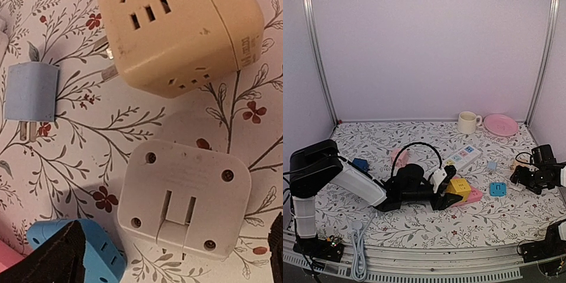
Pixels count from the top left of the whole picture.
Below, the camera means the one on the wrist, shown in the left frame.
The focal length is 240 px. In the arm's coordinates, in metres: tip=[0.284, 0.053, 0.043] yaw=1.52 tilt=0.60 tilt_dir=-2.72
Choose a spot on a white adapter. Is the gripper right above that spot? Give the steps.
White adapter: at (185, 197)
Spot straight below the gripper: (187, 222)
Gap right in the image ≈ -0.002 m
Gap up in the image ≈ 0.012 m
Image right, in the arm's axes = (cos(yaw), sin(yaw)) = (cos(1.52), sin(1.52)) = (0.051, 0.999)
Image up, in the arm's axes = (-sin(yaw), cos(yaw)) = (-0.999, 0.051)
Move = gap right * image right + gap up * image up = -0.002 * (0.051, 0.999) + 0.012 * (-0.999, 0.051) = (-0.012, -0.001) m
Goal = tip + move = (0.284, 0.053) + (-0.012, -0.001) = (0.272, 0.052) m
Distance to move = sqrt((-0.012)^2 + (-0.001)^2) = 0.012 m
Lined up (within 0.02 m)? 0.012 < 0.02, so yes
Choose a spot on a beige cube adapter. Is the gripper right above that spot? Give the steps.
Beige cube adapter: at (176, 17)
Spot straight below the gripper: (187, 222)
Gap right in the image ≈ 0.008 m, ignoring height (the point only appears left of the landing spot because of the viewpoint)
Gap up in the image ≈ 0.084 m
Image right, in the arm's axes = (cos(yaw), sin(yaw)) = (cos(1.52), sin(1.52)) = (0.051, 0.999)
Image up, in the arm's axes = (-sin(yaw), cos(yaw)) = (-0.999, 0.051)
Move = gap right * image right + gap up * image up = 0.008 * (0.051, 0.999) + 0.084 * (-0.999, 0.051) = (-0.084, 0.012) m
Goal = tip + move = (0.284, 0.053) + (-0.084, 0.012) = (0.200, 0.065) m
Distance to move = sqrt((-0.084)^2 + 0.012^2) = 0.085 m
Lined up (within 0.02 m)? 0.085 >= 0.02, so no
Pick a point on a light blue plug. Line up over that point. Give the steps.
Light blue plug: at (29, 101)
Spot straight below the gripper: (187, 222)
Gap right in the image ≈ -0.107 m
Gap up in the image ≈ 0.067 m
Image right, in the arm's axes = (cos(yaw), sin(yaw)) = (cos(1.52), sin(1.52)) = (0.051, 0.999)
Image up, in the arm's axes = (-sin(yaw), cos(yaw)) = (-0.999, 0.051)
Move = gap right * image right + gap up * image up = -0.107 * (0.051, 0.999) + 0.067 * (-0.999, 0.051) = (-0.072, -0.103) m
Goal = tip + move = (0.284, 0.053) + (-0.072, -0.103) = (0.212, -0.050) m
Distance to move = sqrt((-0.072)^2 + (-0.103)^2) = 0.126 m
Lined up to begin with (within 0.02 m)? 0.126 >= 0.02, so no
